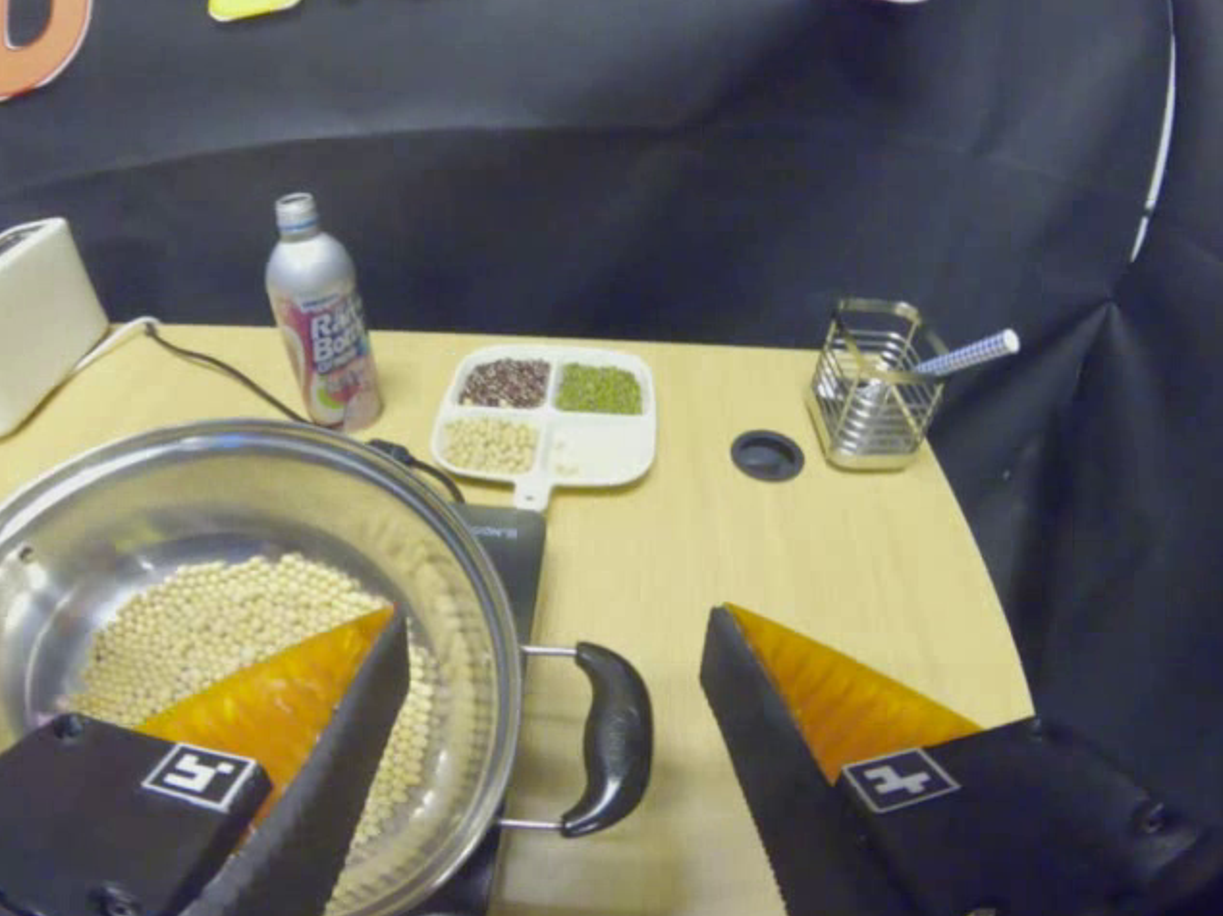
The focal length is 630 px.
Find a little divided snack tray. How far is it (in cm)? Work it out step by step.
Position in the image: (595, 450)
Edge pixels: (436, 419), (654, 436)
Size in pixels = √((654 − 436)² + (436 − 419)²) = 219 px
True size ≈ 16.1 cm
Depth = focal length × true size / size in pixels = 630 × 16.1 / 219 = 46.3 cm
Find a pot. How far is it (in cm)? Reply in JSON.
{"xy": [209, 492], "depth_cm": 26.7}
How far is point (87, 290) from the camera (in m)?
0.562
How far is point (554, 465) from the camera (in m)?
0.413
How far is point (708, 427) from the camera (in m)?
0.448
